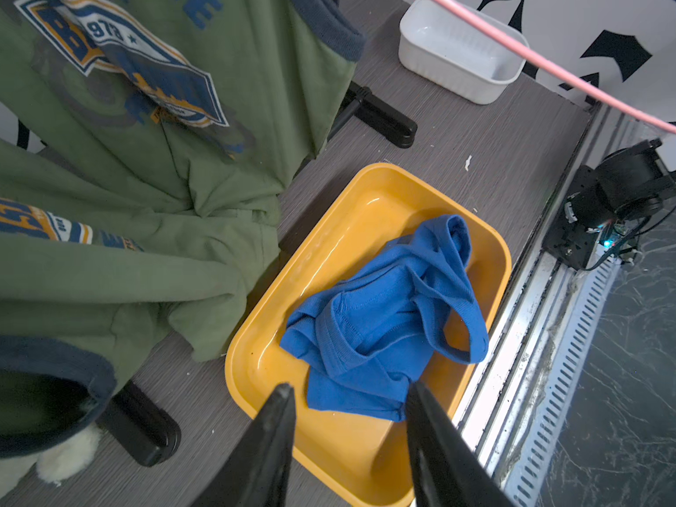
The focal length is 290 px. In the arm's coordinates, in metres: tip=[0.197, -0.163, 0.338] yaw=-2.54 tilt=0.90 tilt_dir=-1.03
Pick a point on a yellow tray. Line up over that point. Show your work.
Yellow tray: at (350, 449)
Going straight down, the gripper lands at: (329, 383)
Error right in the picture ≈ 0.027 m
Error up in the picture ≈ -0.070 m
Picture right, in the arm's axes = (cos(yaw), sin(yaw)) = (cos(-2.54), sin(-2.54)) = (-0.824, -0.566)
Picture up, in the arm's axes = (-sin(yaw), cos(yaw)) = (0.566, -0.824)
Move = error right · picture right + error up · picture up = 0.027 · (-0.824, -0.566) + (-0.070) · (0.566, -0.824) = (-0.062, 0.042) m
Target = tip + move = (0.197, -0.163) + (-0.062, 0.042) = (0.135, -0.121) m
Length of the move = √((-0.062)² + 0.042²) = 0.075 m
Already lined up (within 0.02 m)? 0.075 ≥ 0.02, so no
